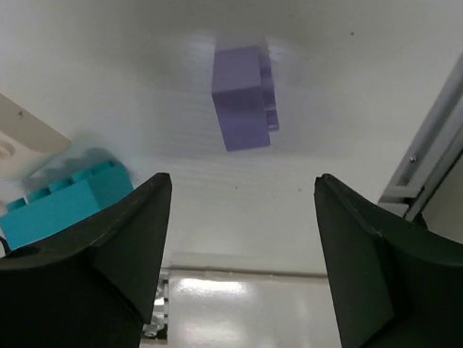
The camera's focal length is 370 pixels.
Which answer, right or left, is the mistaken side of the gripper where the cyan lego at (63, 199) sits in the camera view?
(A) right (B) left

A

If you slide a sheet of paper down over the printed photo from its top edge, which of the purple lego at (242, 97) or the cyan lego at (63, 199) gets hidden first?
(A) the purple lego (B) the cyan lego

A

To help someone find the purple lego at (242, 97), should I tell them to look right of the cyan lego at (63, 199) in the image?
(A) yes (B) no

A

